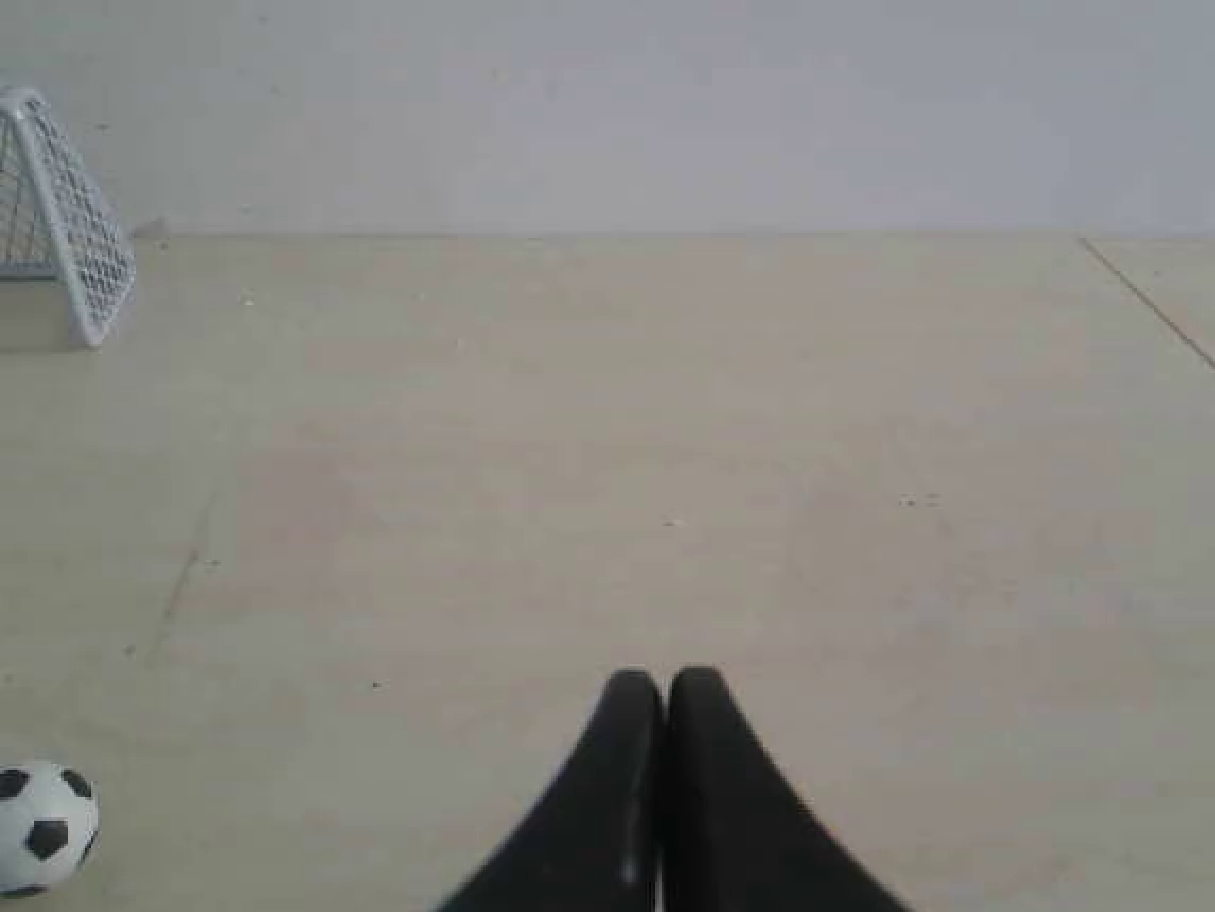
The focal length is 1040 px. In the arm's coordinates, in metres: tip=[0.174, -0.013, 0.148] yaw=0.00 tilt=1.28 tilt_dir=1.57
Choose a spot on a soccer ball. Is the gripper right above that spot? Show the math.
Soccer ball: pixel (43, 826)
Where the gripper would land: below the picture
Error right in the picture ≈ -0.163 m
Error up in the picture ≈ 0.089 m
Picture right, in the arm's axes = (cos(yaw), sin(yaw)) = (cos(0.00), sin(0.00)) = (1.000, 0.000)
Picture up, in the arm's axes = (-sin(yaw), cos(yaw)) = (0.000, 1.000)
Move = error right × picture right + error up × picture up = -0.163 × (1.000, 0.000) + 0.089 × (0.000, 1.000) = (-0.163, 0.089) m
Target = tip + move = (0.174, -0.013) + (-0.163, 0.089) = (0.011, 0.076) m
Distance to move = √((-0.163)² + 0.089²) = 0.186 m
Lined up (within 0.02 m)? 0.186 ≥ 0.02, so no
